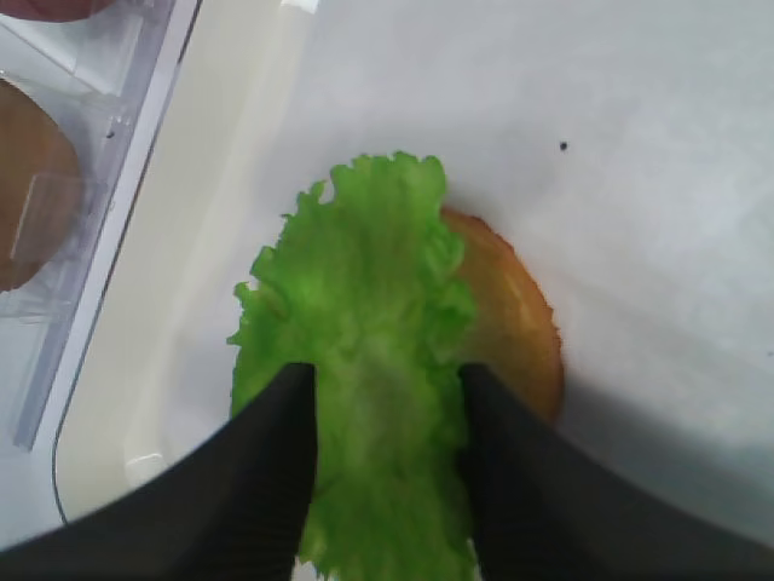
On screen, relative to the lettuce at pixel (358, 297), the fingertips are lower.
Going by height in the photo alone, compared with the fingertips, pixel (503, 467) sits lower.
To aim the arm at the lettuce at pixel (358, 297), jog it 6 millimetres to the left and 16 millimetres up.
